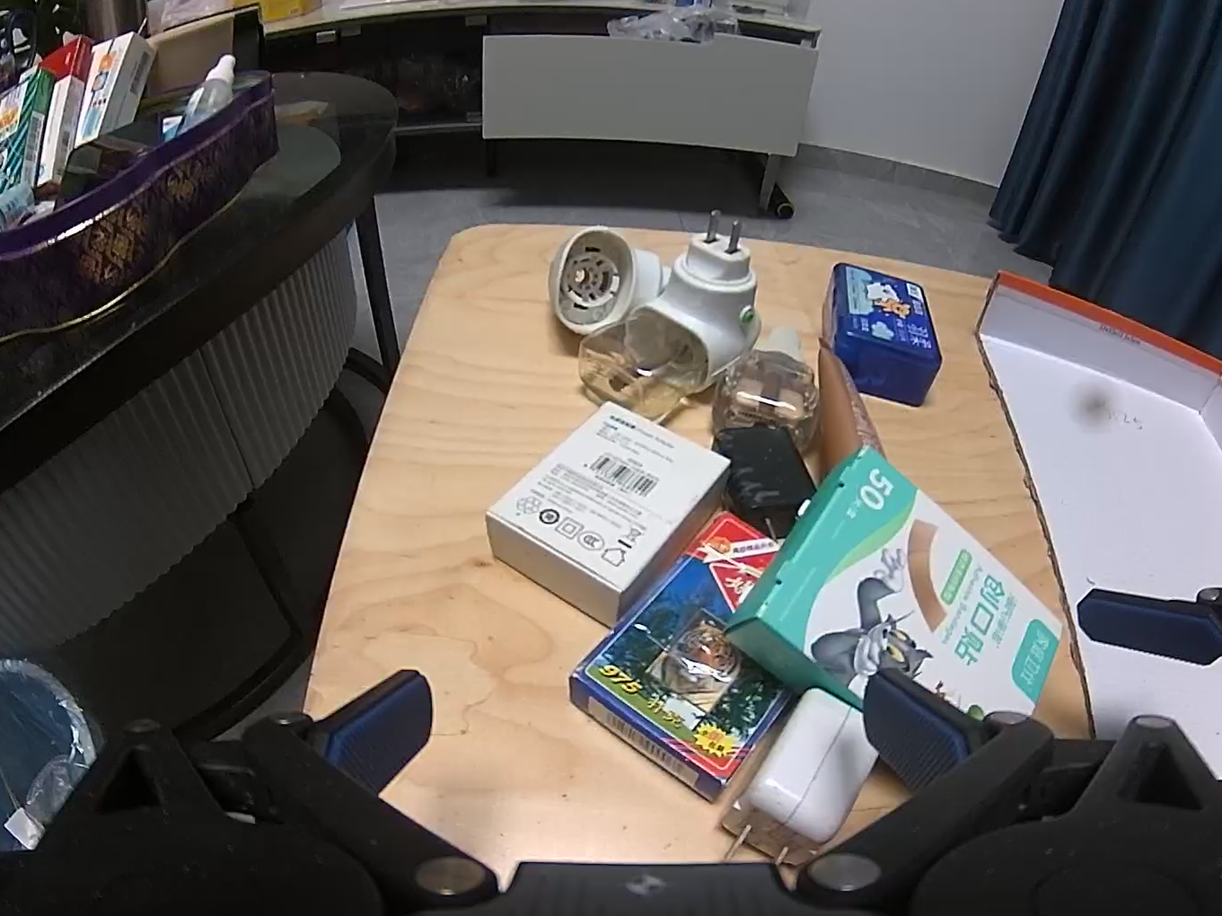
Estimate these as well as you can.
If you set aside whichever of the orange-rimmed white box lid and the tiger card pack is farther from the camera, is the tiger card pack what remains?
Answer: Yes
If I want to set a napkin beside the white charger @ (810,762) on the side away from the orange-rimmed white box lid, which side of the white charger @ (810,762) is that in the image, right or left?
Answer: Left
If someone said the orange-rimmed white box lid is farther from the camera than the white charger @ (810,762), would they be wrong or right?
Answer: Right
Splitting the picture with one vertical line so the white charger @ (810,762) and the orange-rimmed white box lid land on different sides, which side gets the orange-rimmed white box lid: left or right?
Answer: Right
